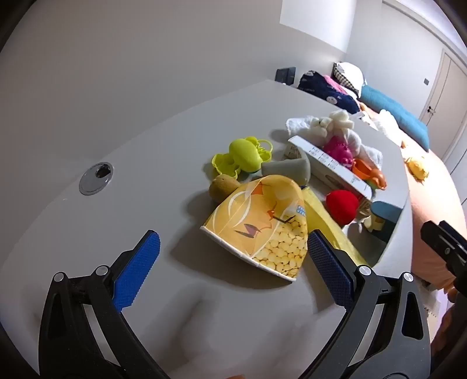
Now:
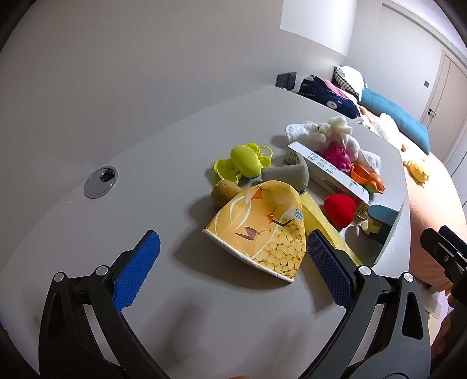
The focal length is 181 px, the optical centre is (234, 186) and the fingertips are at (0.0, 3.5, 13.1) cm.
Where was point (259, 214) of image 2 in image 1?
[259, 210]
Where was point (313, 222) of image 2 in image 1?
[315, 218]
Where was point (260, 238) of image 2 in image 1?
[260, 235]
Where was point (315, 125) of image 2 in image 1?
[316, 119]
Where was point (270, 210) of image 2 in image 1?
[271, 206]
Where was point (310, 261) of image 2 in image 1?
[310, 261]
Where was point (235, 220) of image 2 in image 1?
[234, 217]
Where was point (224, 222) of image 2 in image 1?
[222, 219]
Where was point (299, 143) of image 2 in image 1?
[300, 138]
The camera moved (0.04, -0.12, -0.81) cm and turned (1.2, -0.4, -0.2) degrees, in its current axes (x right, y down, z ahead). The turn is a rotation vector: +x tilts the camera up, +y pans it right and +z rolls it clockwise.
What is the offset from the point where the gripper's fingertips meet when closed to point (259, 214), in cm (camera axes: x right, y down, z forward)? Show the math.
Match in image 1: (259, 210)
Lens distortion: small
With the camera's turn undone = (259, 210) rotated by (-1.2, 0.4, 0.2) degrees = (260, 214)
Parallax in x = 260 − 259 = 1 px, too small to triangulate
Depth ≈ 16.6 cm
Right of the camera = (x − centre x) × depth ÷ focal length = (259 − 234) × 16.6 ÷ 181 = 2.3 cm
Down from the camera = (y − centre y) × depth ÷ focal length = (214 − 186) × 16.6 ÷ 181 = 2.6 cm
From the fingertips = (right, down, depth) − fingertips = (2.3, 2.6, 16.6) − (0.0, 3.5, 13.1) = (2.3, -0.9, 3.5) cm
Between the fingers? no
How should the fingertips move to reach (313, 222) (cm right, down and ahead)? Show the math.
Match in image 1: (315, 218)
Lens distortion: small
With the camera's turn undone = (315, 218) rotated by (-1.2, 0.4, 0.2) degrees = (317, 222)
Parallax in x = 317 − 313 = 4 px, too small to triangulate
Depth ≈ 17.7 cm
Right of the camera ≈ 8.3 cm
Down from the camera ≈ 3.8 cm
From the fingertips = (right, down, depth) − fingertips = (8.3, 3.8, 17.7) − (0.0, 3.5, 13.1) = (8.3, 0.3, 4.6) cm
Between the fingers? no
